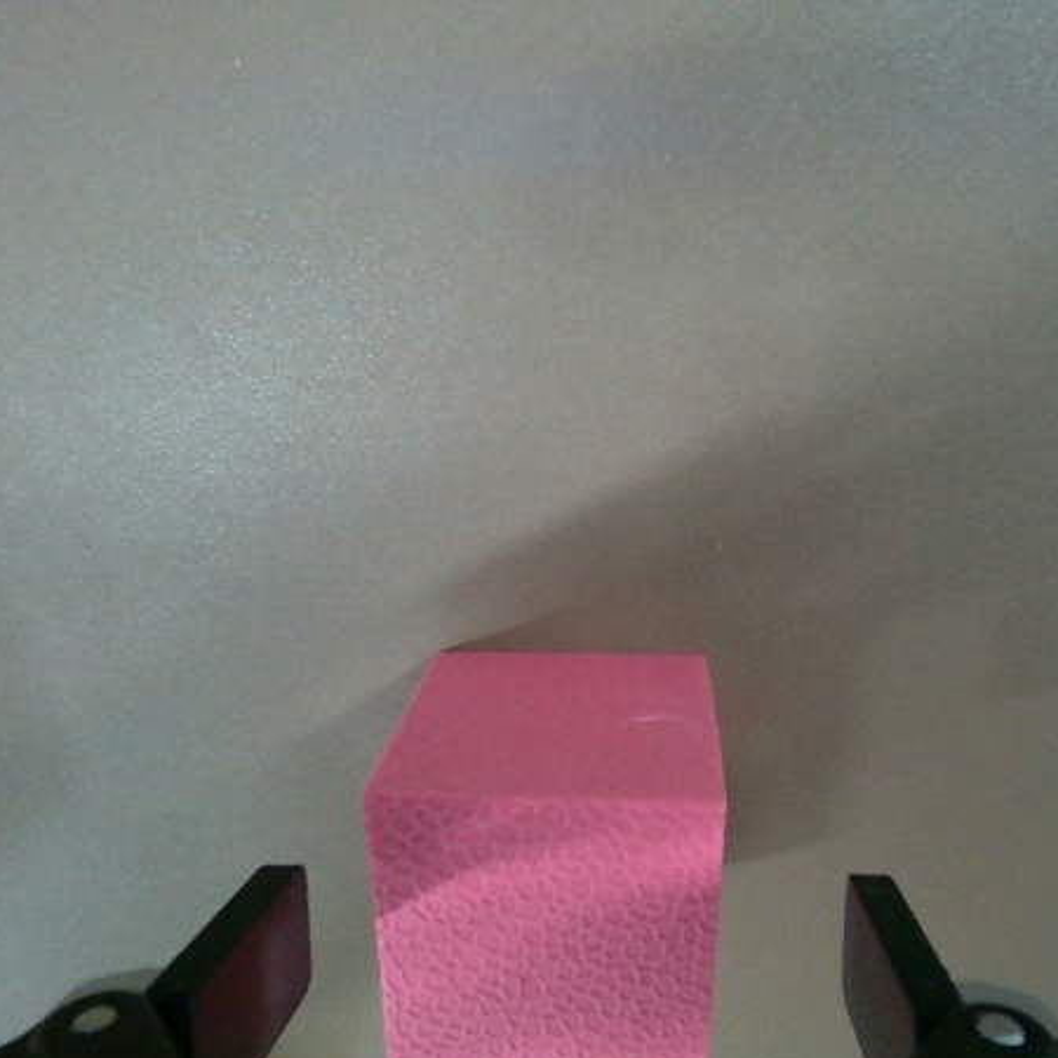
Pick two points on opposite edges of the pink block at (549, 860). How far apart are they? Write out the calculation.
True size ≈ 5.9 cm
Edge pixels: (369, 857), (721, 864)
Size in the image = √((721 − 369)² + (864 − 857)²) = 352 px
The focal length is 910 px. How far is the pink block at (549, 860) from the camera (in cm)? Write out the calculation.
Depth = focal length × true size / size in the image = 910 × 5.9 / 352 = 15.3 cm
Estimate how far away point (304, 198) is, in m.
0.171
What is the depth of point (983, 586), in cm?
19.7
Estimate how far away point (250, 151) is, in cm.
16.8
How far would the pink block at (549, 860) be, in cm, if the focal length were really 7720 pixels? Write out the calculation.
Depth = focal length × true size / size in the image = 7720 × 5.9 / 352 = 129.4 cm
